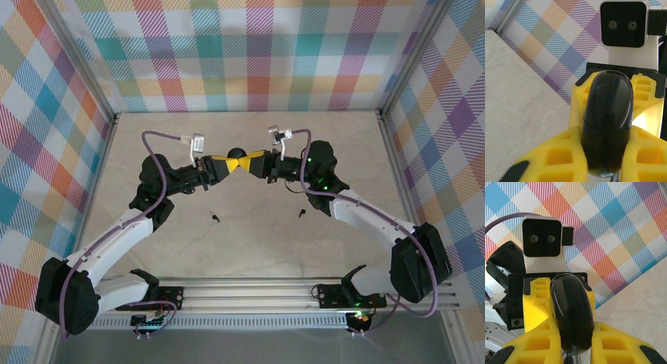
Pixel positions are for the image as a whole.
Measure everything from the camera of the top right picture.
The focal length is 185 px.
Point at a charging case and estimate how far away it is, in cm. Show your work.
Pixel: (607, 116)
Opposite edges: (583, 119), (630, 128)
Apparent span = √((630 - 583)² + (128 - 119)²) = 48 px
Real span ≈ 1.9 cm
Depth = focal length · real span / apparent span = 185 · 1.9 / 48 = 7.3 cm
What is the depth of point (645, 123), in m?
0.105
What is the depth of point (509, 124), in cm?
47.1
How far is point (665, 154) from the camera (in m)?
0.063
